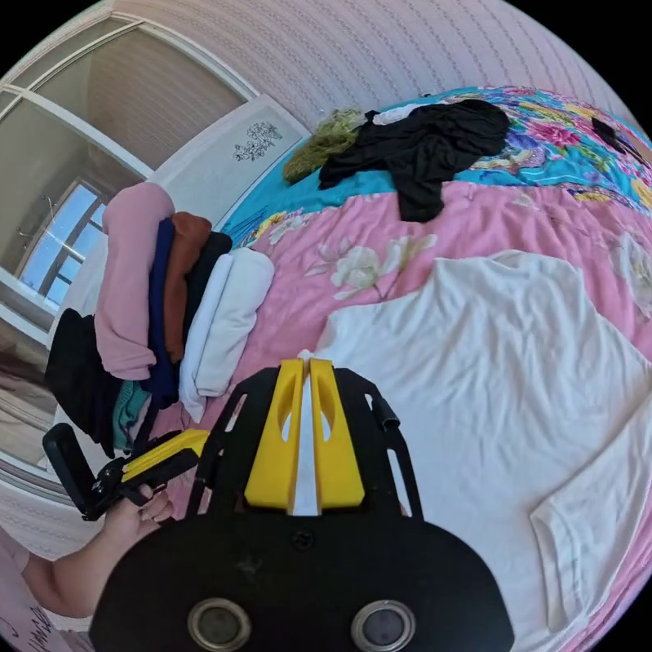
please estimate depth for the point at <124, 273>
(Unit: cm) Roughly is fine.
23

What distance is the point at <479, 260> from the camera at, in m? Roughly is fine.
0.19

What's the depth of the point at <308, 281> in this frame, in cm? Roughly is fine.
35

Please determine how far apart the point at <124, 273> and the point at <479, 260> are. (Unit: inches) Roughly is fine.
16

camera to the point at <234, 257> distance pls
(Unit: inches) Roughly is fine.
14

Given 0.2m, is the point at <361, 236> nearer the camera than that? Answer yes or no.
no

